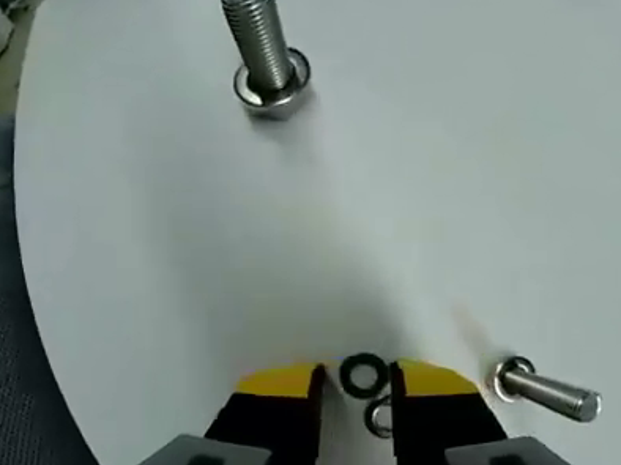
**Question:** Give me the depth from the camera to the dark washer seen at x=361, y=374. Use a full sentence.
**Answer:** The distance from the camera to the dark washer seen at x=361, y=374 comes out to 124 millimeters.

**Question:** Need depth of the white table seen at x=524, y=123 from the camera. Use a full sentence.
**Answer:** The white table seen at x=524, y=123 sits 138 millimeters from the camera.

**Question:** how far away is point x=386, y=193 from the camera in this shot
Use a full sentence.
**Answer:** The z-distance from the camera to point x=386, y=193 is 140 millimeters.

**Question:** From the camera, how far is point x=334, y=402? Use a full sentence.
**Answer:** The distance from the camera to point x=334, y=402 is 123 millimeters.

